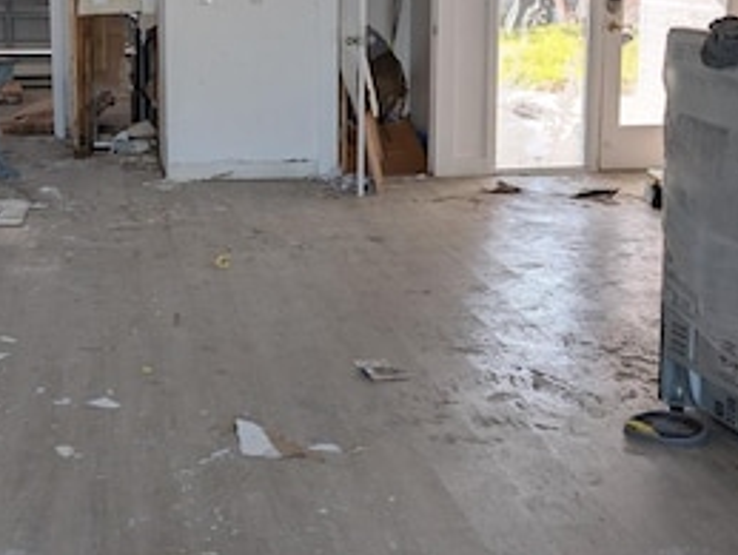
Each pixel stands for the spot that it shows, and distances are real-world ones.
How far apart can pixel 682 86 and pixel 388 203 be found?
3.06 metres

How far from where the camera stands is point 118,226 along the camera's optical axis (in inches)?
232

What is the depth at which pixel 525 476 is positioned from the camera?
337cm

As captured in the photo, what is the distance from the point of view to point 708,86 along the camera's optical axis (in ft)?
11.4

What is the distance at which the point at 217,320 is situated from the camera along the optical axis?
14.8 feet

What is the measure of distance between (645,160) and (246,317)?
3736 millimetres

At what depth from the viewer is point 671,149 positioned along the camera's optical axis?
371 centimetres

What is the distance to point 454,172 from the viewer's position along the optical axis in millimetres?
7277

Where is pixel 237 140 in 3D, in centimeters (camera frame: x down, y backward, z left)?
(-80, -711, 77)

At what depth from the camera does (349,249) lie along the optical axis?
18.4 ft

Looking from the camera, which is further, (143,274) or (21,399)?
(143,274)

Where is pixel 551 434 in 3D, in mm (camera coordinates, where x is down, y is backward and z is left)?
(433, -3647, -500)

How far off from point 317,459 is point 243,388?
0.56 m

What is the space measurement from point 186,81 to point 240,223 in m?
1.33

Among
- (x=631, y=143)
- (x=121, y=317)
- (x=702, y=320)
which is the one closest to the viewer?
(x=702, y=320)

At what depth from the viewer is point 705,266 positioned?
3549 millimetres

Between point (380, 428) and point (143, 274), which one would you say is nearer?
point (380, 428)

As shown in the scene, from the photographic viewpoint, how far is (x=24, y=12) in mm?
13031

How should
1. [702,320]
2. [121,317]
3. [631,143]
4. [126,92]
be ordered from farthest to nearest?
[126,92]
[631,143]
[121,317]
[702,320]

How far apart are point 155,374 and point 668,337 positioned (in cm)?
156

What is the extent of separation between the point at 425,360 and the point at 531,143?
345 centimetres

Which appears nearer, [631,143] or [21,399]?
[21,399]

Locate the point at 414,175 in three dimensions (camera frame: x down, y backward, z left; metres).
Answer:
(-0.61, -7.30, -0.26)
